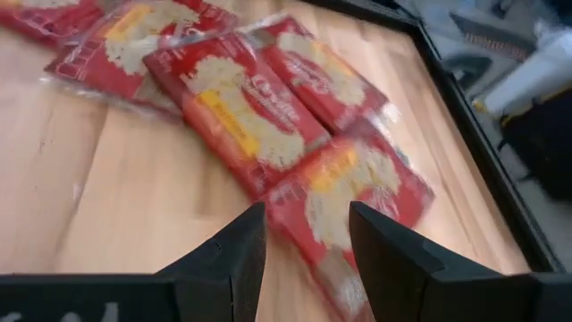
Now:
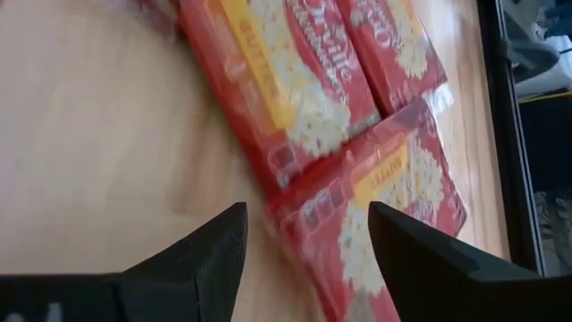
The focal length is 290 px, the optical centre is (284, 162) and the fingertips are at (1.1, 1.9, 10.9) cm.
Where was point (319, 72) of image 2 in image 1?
[273, 119]
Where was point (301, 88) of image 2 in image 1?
[261, 131]
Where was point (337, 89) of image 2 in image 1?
[289, 126]
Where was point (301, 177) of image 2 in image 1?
[272, 181]
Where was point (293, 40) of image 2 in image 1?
[250, 105]
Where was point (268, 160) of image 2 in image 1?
[248, 175]
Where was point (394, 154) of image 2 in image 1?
[344, 157]
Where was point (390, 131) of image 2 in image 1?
[338, 143]
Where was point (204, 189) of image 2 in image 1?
[213, 199]
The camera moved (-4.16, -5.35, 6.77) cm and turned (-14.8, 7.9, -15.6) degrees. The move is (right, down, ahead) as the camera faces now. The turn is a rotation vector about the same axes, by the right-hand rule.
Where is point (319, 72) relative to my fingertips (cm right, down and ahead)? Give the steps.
In image 1: (273, 119)
Lens distortion: small
Corrected for the turn = (273, 119) rotated by (14.8, -7.9, 15.6) degrees = (254, 30)
Disparity in x = 254 - 319 = -65 px
Pixels from centre = 254 - 284 = -30 px
Depth = (focal length × move right - pixels from centre × move ahead) / disparity = (290 × (-4.16) - (-30) × 6.77) / (-65) = (-1206.4 - (-203.1)) / (-65) = -1003.3 / (-65) = 15.4 cm
Right of the camera = (x - centre x) × depth / focal length = (319 - 284) × 15.4 / 290 = 1.9 cm
Down from the camera = (y - centre y) × depth / focal length = (72 - 162) × 15.4 / 290 = -4.8 cm
Offset = (right, down, depth) - fingertips = (1.9, -4.8, 15.4) - (1.1, 1.9, 10.9) = (0.8, -6.7, 4.5) cm
Between the fingers? no
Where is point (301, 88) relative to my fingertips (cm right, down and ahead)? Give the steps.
In image 1: (261, 131)
Lens distortion: small
Corrected for the turn = (261, 131) rotated by (14.8, -7.9, 15.6) degrees = (238, 39)
Disparity in x = 238 - 301 = -63 px
Pixels from centre = 238 - 284 = -46 px
Depth = (focal length × move right - pixels from centre × move ahead) / disparity = (290 × (-4.16) - (-46) × 6.77) / (-63) = (-1206.4 - (-311.42)) / (-63) = -894.98 / (-63) = 14.2 cm
Right of the camera = (x - centre x) × depth / focal length = (301 - 284) × 14.2 / 290 = 0.8 cm
Down from the camera = (y - centre y) × depth / focal length = (88 - 162) × 14.2 / 290 = -3.6 cm
Offset = (right, down, depth) - fingertips = (0.8, -3.6, 14.2) - (1.1, 1.9, 10.9) = (-0.3, -5.5, 3.3) cm
Between the fingers? no
